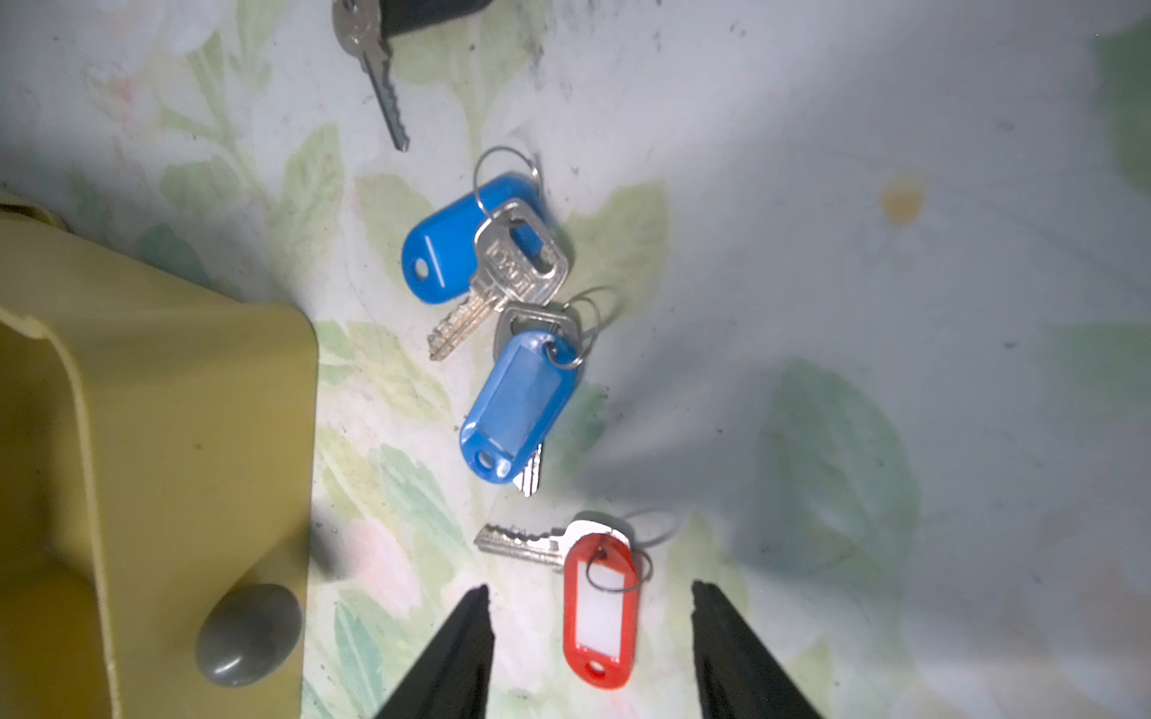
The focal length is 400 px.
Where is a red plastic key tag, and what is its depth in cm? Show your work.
Pixel: (601, 612)
Edge pixels: (564, 611), (637, 611)
Apparent size = 637 − 564 = 73 px
Physical size ≈ 2.2 cm
Depth = focal length × physical size / apparent size = 400 × 2.2 / 73 = 12.1 cm
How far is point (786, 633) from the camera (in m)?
0.10
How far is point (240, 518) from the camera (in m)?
0.13
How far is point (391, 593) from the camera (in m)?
0.15
